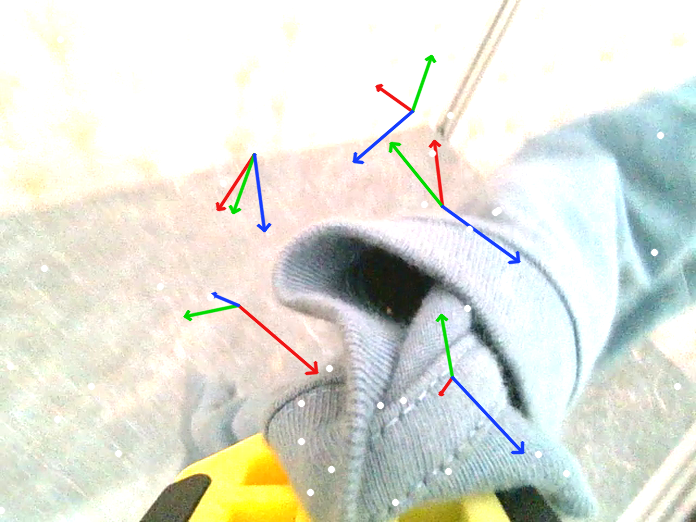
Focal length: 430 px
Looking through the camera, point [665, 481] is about 544 mm away.
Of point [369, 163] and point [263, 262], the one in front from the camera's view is point [263, 262].
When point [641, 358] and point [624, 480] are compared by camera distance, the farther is point [641, 358].
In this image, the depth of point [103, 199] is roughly 593 mm.
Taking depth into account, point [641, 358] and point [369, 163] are 549 mm apart.
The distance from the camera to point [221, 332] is 517 mm.
